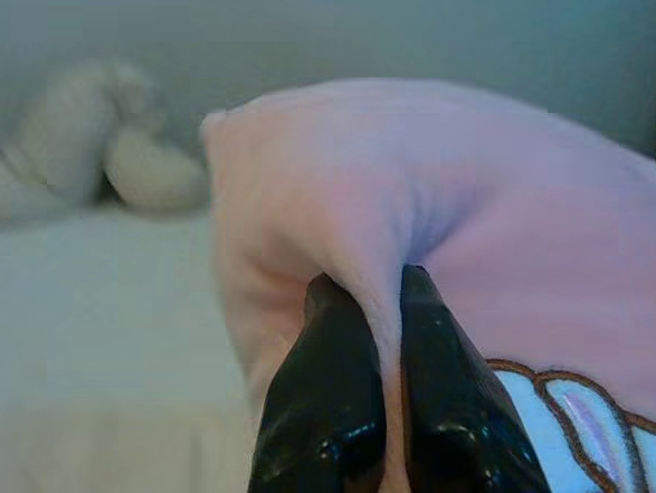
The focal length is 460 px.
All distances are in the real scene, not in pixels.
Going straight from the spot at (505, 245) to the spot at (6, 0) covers 106.5 cm.
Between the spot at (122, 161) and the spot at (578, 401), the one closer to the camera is the spot at (578, 401).
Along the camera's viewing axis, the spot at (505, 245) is 12.0 cm out.
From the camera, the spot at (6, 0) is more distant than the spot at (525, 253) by 71.6 cm.
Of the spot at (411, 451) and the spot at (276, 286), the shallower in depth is the spot at (411, 451).
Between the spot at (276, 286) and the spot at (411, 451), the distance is 5.8 cm.
